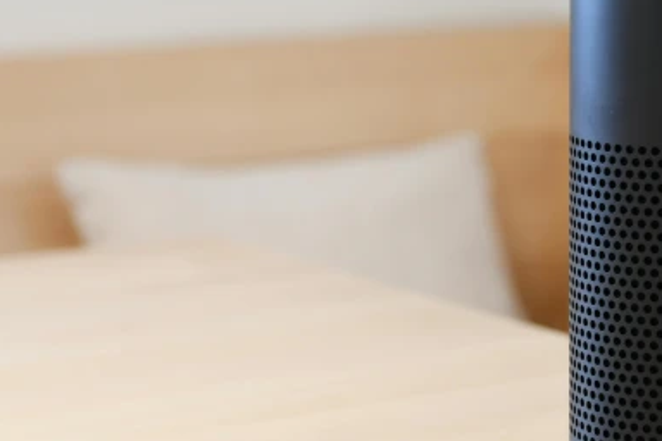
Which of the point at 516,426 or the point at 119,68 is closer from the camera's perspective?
the point at 516,426

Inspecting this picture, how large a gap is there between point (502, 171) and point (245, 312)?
52.3 inches

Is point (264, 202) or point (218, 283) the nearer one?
point (218, 283)

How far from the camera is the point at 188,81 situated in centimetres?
220

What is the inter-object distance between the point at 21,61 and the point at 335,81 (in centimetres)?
47

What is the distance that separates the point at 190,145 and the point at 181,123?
0.03 meters

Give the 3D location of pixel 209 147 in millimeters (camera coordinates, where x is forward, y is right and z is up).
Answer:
(2212, -170, 103)

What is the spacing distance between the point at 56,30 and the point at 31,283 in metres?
1.03

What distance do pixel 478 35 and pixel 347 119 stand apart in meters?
0.26

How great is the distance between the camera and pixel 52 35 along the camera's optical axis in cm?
225

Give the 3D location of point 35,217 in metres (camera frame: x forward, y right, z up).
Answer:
(2.13, -0.40, 0.00)

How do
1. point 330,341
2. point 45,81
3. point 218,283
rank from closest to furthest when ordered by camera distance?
1. point 330,341
2. point 218,283
3. point 45,81

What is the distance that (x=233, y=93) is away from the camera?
2.23 m

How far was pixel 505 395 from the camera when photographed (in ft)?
2.96

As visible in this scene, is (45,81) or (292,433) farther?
(45,81)

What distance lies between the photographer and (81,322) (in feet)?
3.74

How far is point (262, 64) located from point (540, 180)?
19.6 inches

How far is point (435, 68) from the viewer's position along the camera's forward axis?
2.37 meters

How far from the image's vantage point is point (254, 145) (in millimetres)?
2238

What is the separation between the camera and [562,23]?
2.51 meters

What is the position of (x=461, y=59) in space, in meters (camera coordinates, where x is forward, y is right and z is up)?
(2.39, 0.20, 0.24)

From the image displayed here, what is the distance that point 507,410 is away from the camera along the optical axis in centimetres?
87

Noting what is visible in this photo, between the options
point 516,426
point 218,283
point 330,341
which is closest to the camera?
point 516,426
